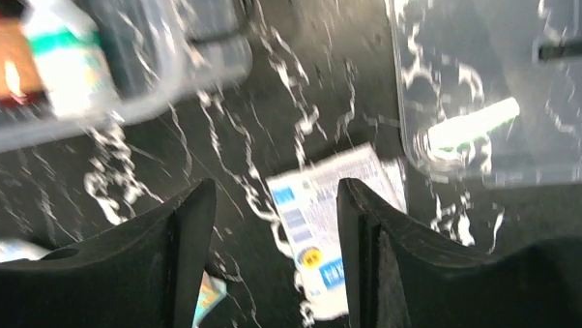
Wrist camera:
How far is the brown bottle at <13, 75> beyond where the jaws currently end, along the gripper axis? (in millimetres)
129 mm
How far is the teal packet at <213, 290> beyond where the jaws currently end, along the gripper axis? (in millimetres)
24 mm
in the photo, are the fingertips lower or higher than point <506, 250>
higher
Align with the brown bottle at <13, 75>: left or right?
left
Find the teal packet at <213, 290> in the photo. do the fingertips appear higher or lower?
higher
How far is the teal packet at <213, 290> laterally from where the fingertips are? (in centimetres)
left by 6.0 cm
